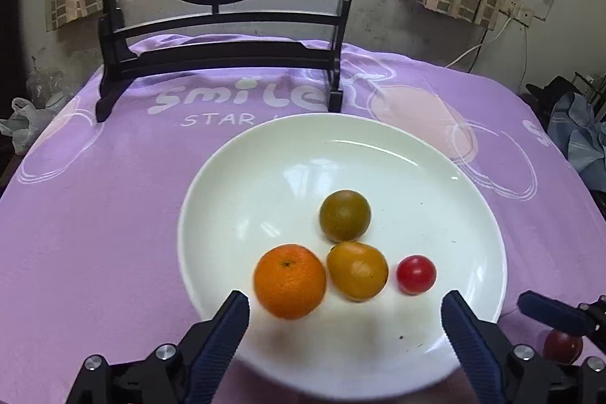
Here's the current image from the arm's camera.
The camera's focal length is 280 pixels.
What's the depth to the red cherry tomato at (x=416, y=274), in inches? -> 7.3in.
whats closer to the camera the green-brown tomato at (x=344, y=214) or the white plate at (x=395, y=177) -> The green-brown tomato.
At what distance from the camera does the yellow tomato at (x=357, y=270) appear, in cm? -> 17.2cm.
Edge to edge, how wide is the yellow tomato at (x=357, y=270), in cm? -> 4.2cm.
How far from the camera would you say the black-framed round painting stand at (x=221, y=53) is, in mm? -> 315mm.
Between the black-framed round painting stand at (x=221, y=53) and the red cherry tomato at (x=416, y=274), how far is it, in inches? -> 14.7in.
